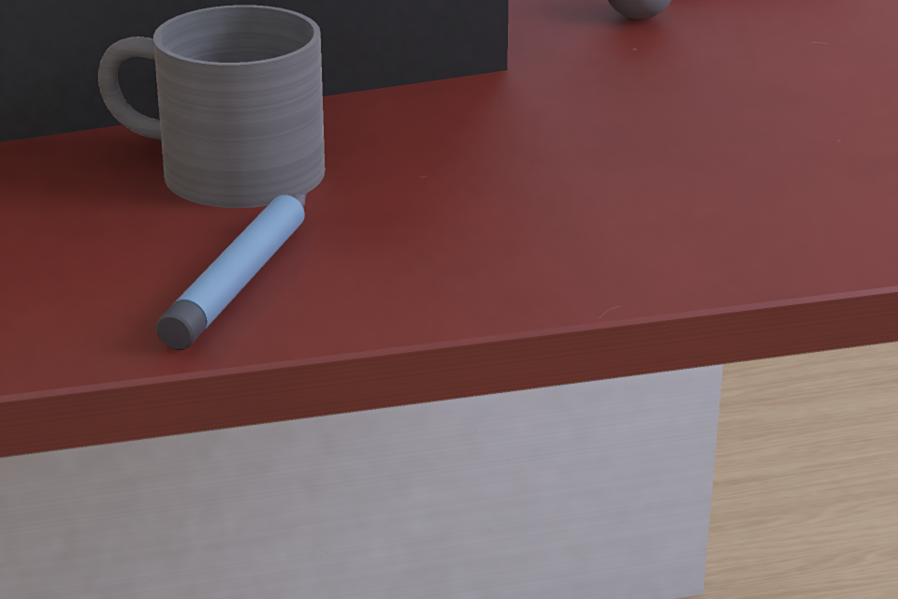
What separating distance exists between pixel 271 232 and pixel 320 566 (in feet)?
3.889

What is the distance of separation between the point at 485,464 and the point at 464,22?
0.998m

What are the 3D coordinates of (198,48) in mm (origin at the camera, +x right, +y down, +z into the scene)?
(-128, -128, 951)

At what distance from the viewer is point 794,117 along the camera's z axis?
1016 millimetres

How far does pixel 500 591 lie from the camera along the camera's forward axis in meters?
2.078

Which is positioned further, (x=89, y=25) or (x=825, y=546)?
(x=825, y=546)

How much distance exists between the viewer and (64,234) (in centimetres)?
89.1

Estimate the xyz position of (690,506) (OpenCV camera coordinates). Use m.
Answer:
(0.271, 0.232, 2.087)

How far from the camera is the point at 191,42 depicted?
94.6cm

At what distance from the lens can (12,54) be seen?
0.965 meters

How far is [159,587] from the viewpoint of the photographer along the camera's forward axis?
1964mm

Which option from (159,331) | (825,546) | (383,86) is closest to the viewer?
(159,331)

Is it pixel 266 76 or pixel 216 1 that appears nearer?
pixel 266 76

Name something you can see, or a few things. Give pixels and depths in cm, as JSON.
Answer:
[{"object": "mug", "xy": [230, 107], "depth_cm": 89.0}]

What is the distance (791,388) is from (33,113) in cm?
172.2

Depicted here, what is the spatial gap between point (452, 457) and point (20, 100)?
3.474 feet

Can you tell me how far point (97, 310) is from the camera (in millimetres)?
827

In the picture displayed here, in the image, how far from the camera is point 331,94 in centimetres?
104.0
